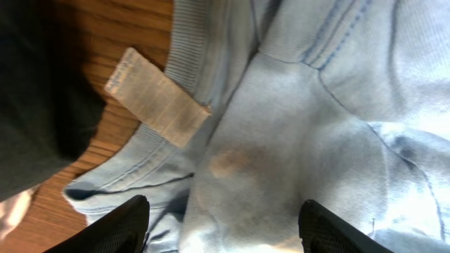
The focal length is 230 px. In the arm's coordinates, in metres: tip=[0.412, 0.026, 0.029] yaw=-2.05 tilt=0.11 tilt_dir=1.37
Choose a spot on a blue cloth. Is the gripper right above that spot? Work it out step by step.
Blue cloth: pixel (327, 133)
Going straight down, the gripper lands at: (228, 173)
Error right in the picture ≈ 0.045 m
Error up in the picture ≈ 0.024 m
Picture right, in the arm's axes = (cos(yaw), sin(yaw)) = (cos(-2.05), sin(-2.05)) = (-0.461, -0.887)
Picture up, in the arm's axes = (-sin(yaw), cos(yaw)) = (0.887, -0.461)
Move = error right × picture right + error up × picture up = 0.045 × (-0.461, -0.887) + 0.024 × (0.887, -0.461) = (0.001, -0.051) m
New position = tip + move = (0.412, 0.026) + (0.001, -0.051) = (0.413, -0.025) m
Distance to move = √(0.001² + (-0.051)²) = 0.051 m
Lined up (within 0.02 m)? 0.051 ≥ 0.02, so no
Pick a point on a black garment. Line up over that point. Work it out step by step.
Black garment: pixel (52, 105)
Going straight down, the gripper lands at: (228, 173)
Error right in the picture ≈ -0.073 m
Error up in the picture ≈ 0.037 m
Picture right, in the arm's axes = (cos(yaw), sin(yaw)) = (cos(-2.05), sin(-2.05)) = (-0.461, -0.887)
Picture up, in the arm's axes = (-sin(yaw), cos(yaw)) = (0.887, -0.461)
Move = error right × picture right + error up × picture up = -0.073 × (-0.461, -0.887) + 0.037 × (0.887, -0.461) = (0.066, 0.048) m
New position = tip + move = (0.412, 0.026) + (0.066, 0.048) = (0.478, 0.074) m
Distance to move = √(0.066² + 0.048²) = 0.082 m
Already lined up (within 0.02 m)? 0.082 ≥ 0.02, so no
